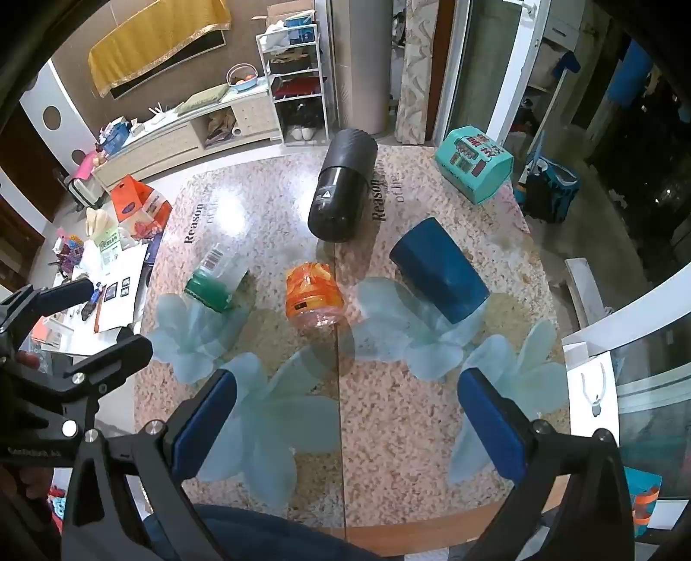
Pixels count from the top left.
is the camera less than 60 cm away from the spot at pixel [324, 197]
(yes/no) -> yes
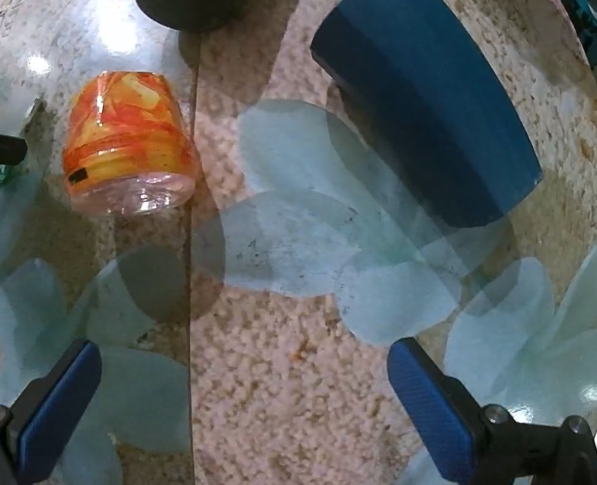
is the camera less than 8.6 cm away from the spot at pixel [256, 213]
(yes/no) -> no
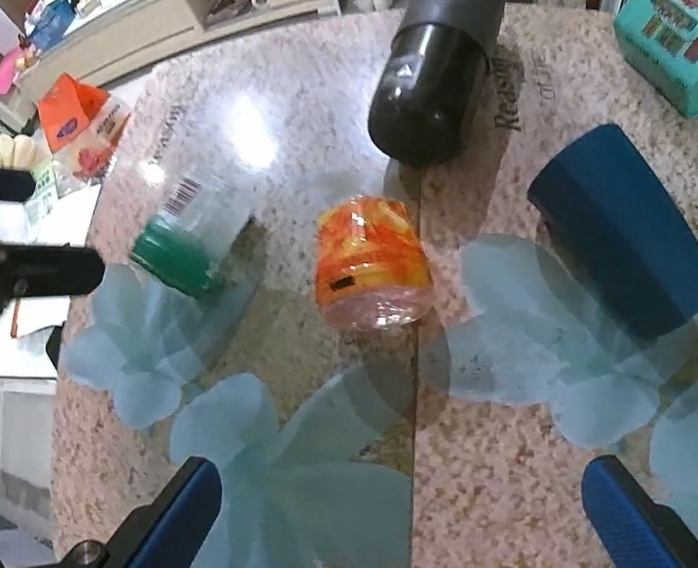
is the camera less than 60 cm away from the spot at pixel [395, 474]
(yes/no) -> yes
